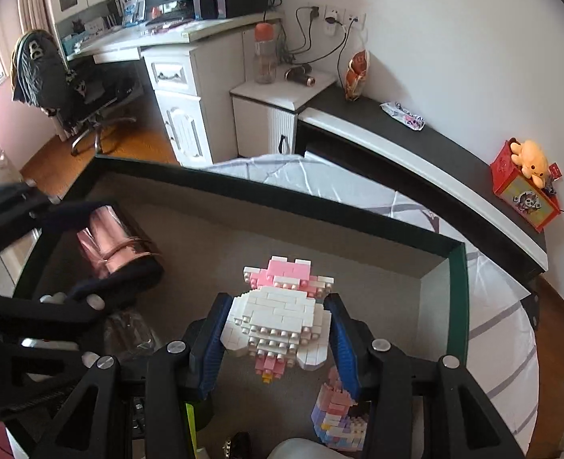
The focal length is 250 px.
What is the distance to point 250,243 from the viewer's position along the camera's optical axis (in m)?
0.176

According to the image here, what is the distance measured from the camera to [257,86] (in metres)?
0.871

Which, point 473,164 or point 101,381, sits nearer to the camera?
point 101,381

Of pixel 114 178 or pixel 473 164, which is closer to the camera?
pixel 114 178

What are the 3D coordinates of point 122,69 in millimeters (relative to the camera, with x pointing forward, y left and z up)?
(1119, 1041, 1070)

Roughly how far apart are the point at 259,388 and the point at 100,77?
1.762m

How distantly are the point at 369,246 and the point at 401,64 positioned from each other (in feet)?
3.270

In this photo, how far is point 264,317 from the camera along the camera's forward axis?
89mm

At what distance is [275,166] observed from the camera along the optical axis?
0.748 feet

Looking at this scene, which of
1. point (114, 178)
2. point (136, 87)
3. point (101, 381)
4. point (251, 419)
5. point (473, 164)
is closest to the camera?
point (101, 381)

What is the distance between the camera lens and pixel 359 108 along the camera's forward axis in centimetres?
87.0

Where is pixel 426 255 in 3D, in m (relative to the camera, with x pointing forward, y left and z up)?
(0.144, -0.096, -0.017)

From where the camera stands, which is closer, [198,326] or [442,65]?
[198,326]

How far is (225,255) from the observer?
171 mm

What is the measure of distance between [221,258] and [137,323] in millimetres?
74

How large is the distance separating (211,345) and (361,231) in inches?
4.23

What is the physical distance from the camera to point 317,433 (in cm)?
10.0

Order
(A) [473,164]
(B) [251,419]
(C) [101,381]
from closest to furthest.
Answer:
(C) [101,381]
(B) [251,419]
(A) [473,164]

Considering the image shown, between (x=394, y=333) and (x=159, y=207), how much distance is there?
202mm

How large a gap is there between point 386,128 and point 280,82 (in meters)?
0.456

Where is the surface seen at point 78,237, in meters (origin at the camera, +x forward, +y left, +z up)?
(0.121, 0.133, -0.004)

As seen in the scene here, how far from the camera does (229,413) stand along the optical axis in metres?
0.114

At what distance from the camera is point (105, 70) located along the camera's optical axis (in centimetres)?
102.0
